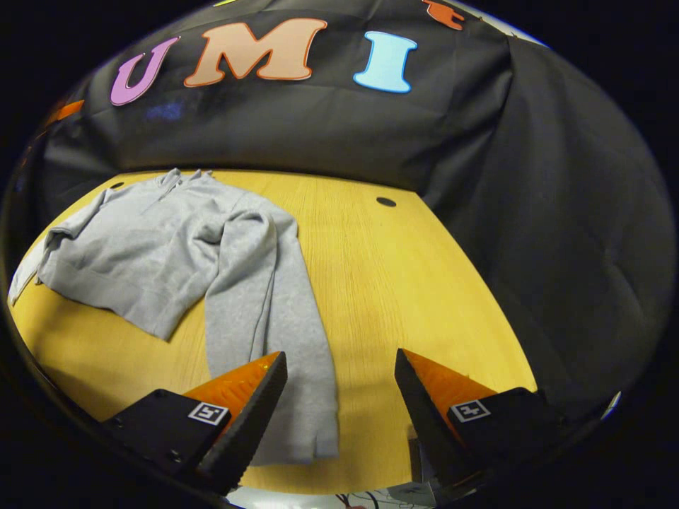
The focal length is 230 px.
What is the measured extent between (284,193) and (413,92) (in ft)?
1.72

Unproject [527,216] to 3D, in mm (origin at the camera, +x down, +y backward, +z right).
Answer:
(-142, -531, 595)

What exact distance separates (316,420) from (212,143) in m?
0.79

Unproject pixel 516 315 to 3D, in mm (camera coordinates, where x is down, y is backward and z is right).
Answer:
(228, -567, 595)

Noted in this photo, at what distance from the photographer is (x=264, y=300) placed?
25.6cm

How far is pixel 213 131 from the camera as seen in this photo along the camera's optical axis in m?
0.53

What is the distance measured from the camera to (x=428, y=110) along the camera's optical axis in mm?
533

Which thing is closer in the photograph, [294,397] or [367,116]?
[294,397]

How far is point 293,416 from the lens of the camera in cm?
15.2

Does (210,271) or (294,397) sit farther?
(210,271)

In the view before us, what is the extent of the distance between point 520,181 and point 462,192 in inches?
9.65

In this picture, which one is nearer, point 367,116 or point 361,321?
point 361,321

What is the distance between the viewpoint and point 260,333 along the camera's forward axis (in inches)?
8.59

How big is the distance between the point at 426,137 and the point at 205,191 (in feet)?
2.19

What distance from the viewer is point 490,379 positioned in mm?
207

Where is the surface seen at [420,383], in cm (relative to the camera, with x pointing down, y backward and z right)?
(7.5, -9.4, 4.2)

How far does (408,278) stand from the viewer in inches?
14.00

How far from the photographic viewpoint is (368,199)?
1.976ft

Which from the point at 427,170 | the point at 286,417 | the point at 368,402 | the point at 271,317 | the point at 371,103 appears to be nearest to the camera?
the point at 286,417

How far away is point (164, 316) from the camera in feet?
0.68

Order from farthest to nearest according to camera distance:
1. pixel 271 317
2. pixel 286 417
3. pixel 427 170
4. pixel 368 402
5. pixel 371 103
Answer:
pixel 427 170
pixel 371 103
pixel 271 317
pixel 368 402
pixel 286 417

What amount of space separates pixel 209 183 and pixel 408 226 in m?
0.52

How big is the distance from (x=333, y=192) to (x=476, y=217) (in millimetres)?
552
